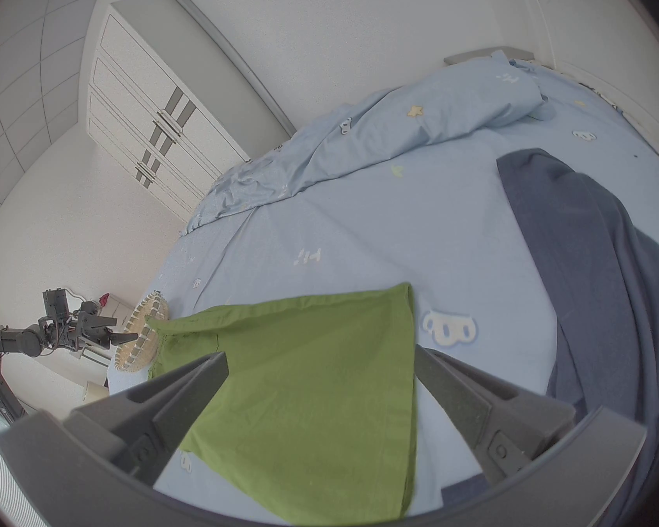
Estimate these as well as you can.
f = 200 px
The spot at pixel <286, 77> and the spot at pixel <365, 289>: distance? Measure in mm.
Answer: approximately 1527 mm
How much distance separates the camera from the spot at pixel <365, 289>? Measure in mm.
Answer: approximately 242 mm
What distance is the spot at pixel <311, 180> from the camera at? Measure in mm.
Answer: approximately 464 mm
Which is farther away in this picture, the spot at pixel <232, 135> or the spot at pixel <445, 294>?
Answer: the spot at pixel <232, 135>
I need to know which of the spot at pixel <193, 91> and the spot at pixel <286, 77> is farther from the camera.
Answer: the spot at pixel <286, 77>
